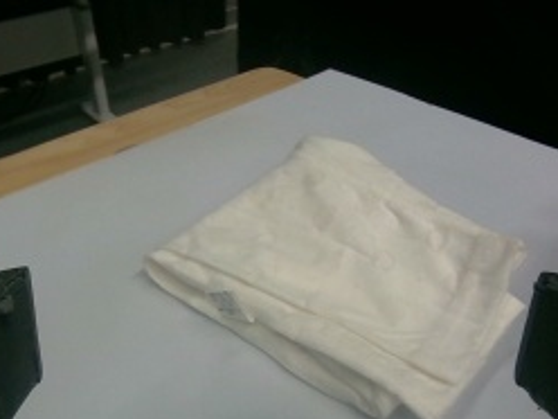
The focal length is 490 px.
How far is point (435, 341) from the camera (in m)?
0.238
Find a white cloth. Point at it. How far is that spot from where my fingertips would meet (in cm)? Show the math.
Where the fingertips would meet: at (273, 303), depth ~ 11.4 cm
White cloth: at (345, 273), depth ~ 26.8 cm
Ahead = object depth - fingertip depth = 26.8 - 11.4 = 15.4 cm
Right of the fingertips ~ 5.2 cm
Down from the fingertips ~ -0.6 cm
Distance = sqrt(ahead**2 + right**2 + down**2) = sqrt(15.4**2 + 5.2**2 + (-0.6)**2) = 16.3 cm
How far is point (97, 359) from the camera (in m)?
0.255
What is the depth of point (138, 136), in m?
0.477
